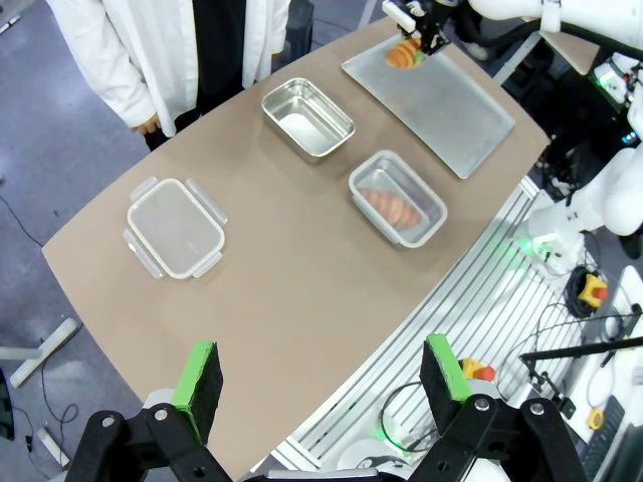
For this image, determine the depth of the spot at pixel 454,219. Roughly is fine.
0.77 m
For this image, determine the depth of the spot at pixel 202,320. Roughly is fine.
0.62 m
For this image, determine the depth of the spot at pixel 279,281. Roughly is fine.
0.66 m
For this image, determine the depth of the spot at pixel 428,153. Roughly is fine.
0.80 m
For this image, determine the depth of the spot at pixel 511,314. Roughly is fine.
0.88 m
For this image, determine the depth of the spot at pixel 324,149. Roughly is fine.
0.76 m
